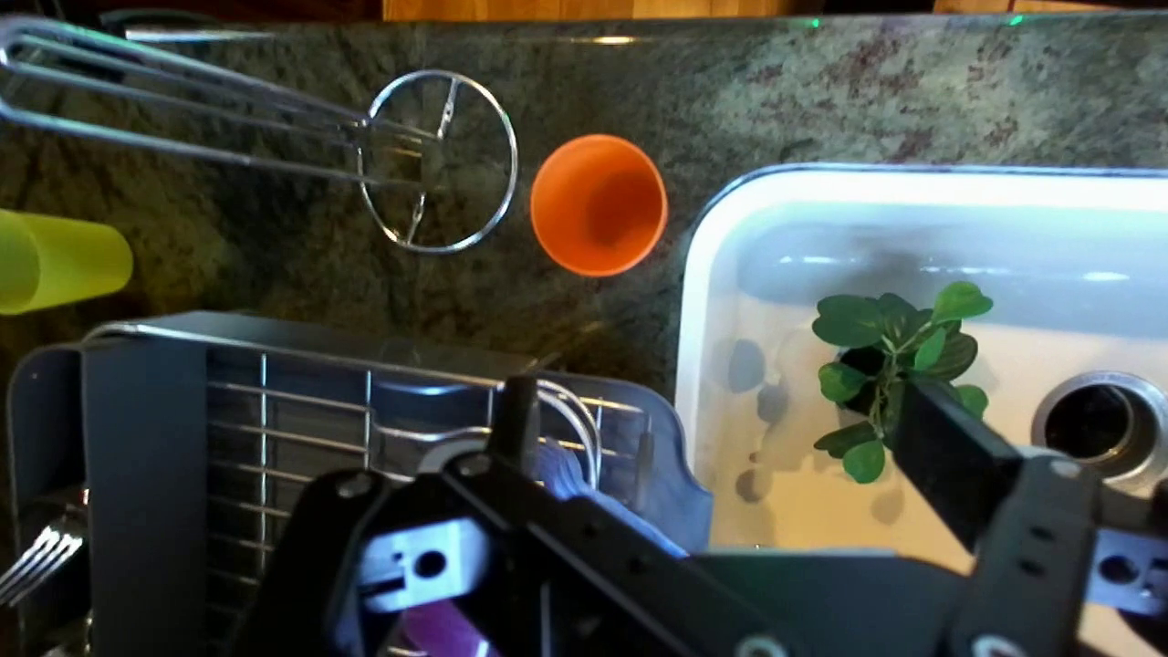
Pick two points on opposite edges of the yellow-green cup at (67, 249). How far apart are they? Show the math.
Real size ≈ 6.7 cm
Endpoints: (67, 218), (67, 304)
Size in pixels = 304 − 218 = 86 px
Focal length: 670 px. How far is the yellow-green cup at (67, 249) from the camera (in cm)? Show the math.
Depth = focal length × real size / size in pixels = 670 × 6.7 / 86 = 52.2 cm
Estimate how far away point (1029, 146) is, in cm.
38.3
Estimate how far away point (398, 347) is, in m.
0.428
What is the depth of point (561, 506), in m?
0.097
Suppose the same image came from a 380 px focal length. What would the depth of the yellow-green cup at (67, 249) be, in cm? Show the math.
Depth = focal length × real size / size in pixels = 380 × 6.7 / 86 = 29.6 cm
